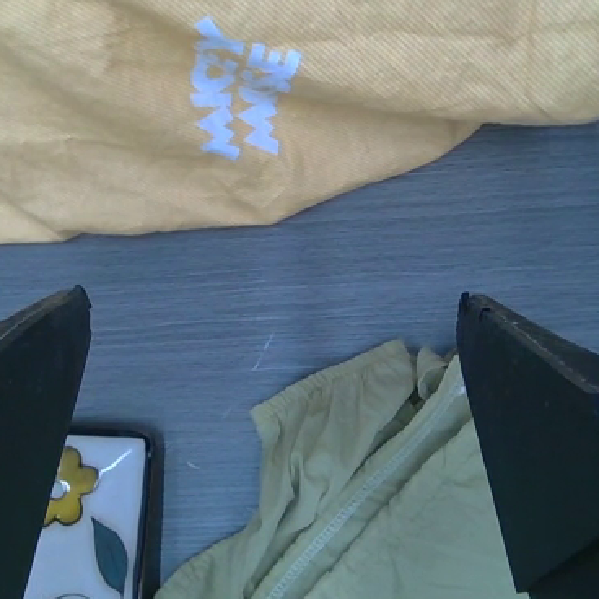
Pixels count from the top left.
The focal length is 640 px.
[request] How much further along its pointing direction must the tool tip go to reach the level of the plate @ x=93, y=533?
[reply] Along the tool axis, the plate @ x=93, y=533 sits beyond the tool tip by 0.7in.
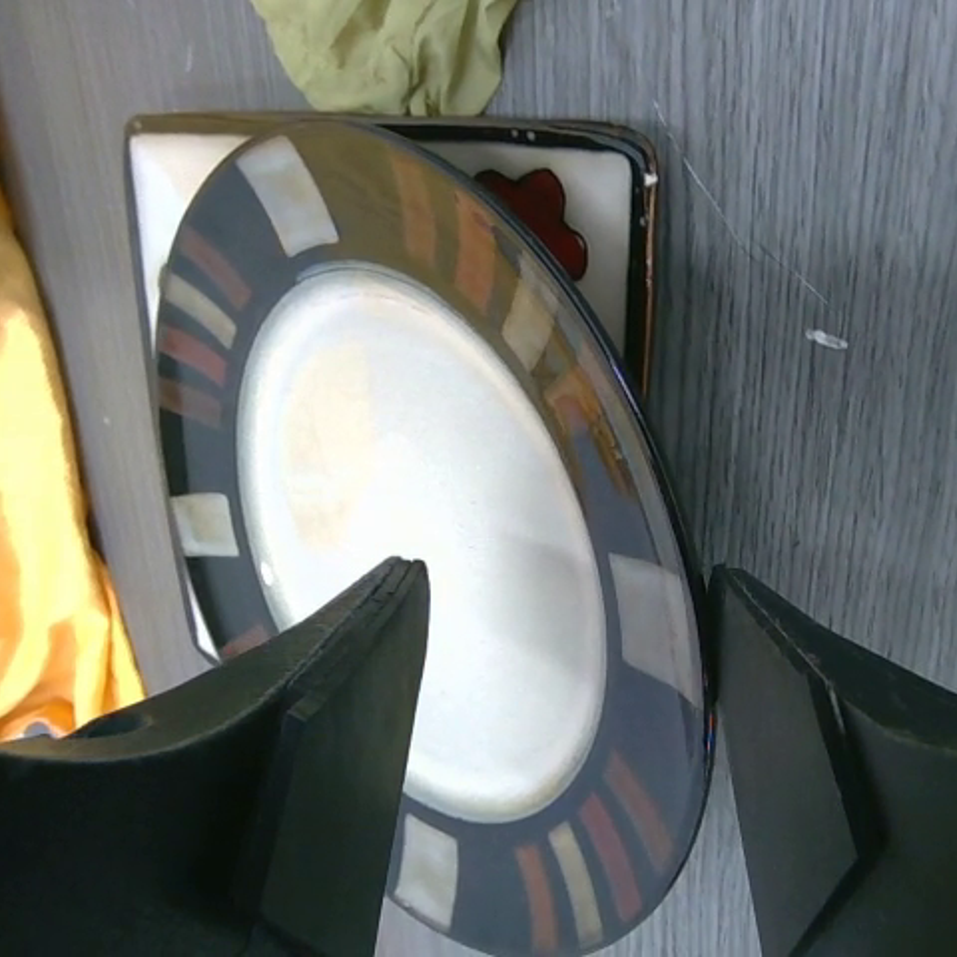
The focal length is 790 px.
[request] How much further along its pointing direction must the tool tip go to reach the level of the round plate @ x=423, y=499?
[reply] Along the tool axis, the round plate @ x=423, y=499 sits beyond the tool tip by 1.9in.
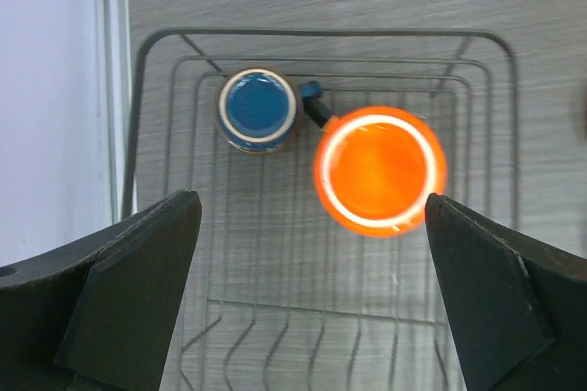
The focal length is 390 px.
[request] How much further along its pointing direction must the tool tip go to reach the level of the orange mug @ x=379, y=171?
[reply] Along the tool axis, the orange mug @ x=379, y=171 sits beyond the tool tip by 2.6in.
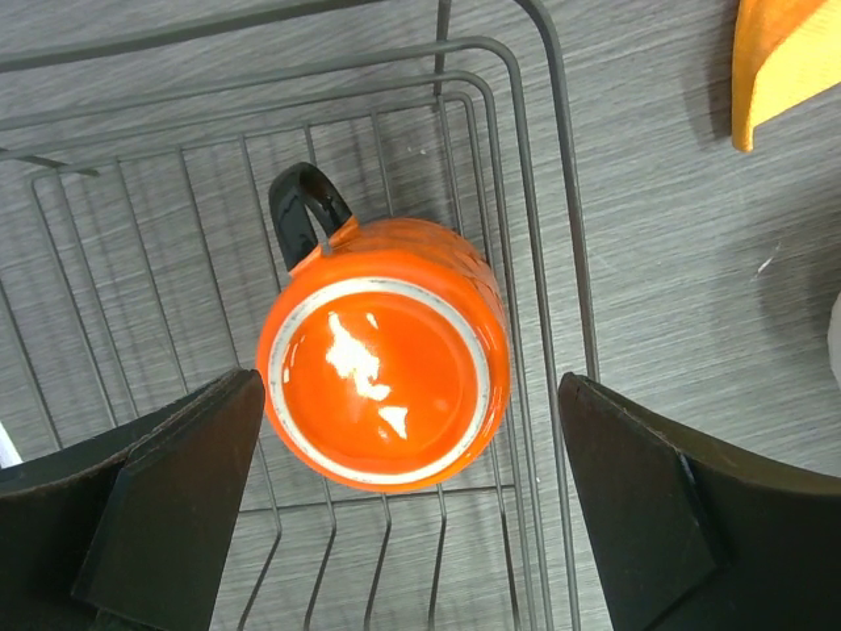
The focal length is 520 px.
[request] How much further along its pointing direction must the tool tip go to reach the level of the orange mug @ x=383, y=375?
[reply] Along the tool axis, the orange mug @ x=383, y=375 sits beyond the tool tip by 0.3in.
